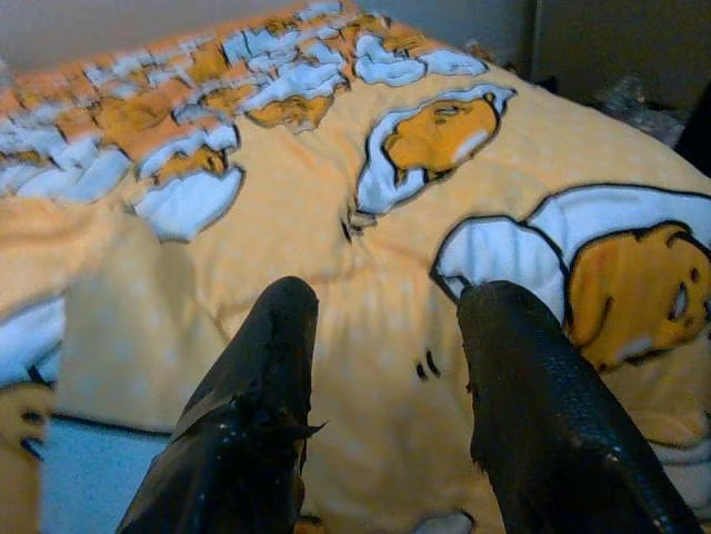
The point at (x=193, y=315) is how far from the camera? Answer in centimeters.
approximately 33.5 centimeters
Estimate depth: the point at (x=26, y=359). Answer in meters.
approximately 0.304 meters
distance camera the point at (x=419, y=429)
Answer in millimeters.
approximately 347 millimeters
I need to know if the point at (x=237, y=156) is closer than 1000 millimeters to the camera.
yes
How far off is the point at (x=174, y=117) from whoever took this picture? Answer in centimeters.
approximately 68.7 centimeters
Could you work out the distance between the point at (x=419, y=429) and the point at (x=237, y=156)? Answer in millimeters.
approximately 362 millimeters
